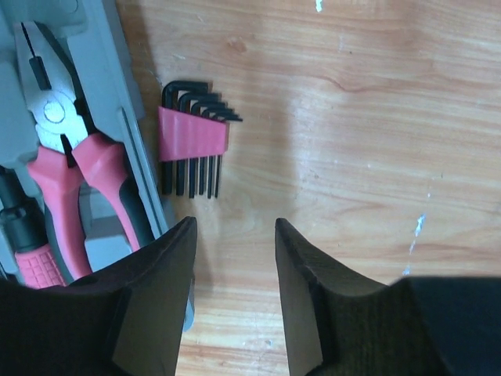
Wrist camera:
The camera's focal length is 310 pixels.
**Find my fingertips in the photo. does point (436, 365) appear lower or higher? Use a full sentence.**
In the photo, point (436, 365) appears lower than the fingertips.

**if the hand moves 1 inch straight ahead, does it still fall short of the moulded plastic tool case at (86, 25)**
yes

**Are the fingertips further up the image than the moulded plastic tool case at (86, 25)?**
No.

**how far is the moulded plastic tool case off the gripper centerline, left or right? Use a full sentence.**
Measured left/right from the fingertips, the moulded plastic tool case sits 2.4 inches to the left.

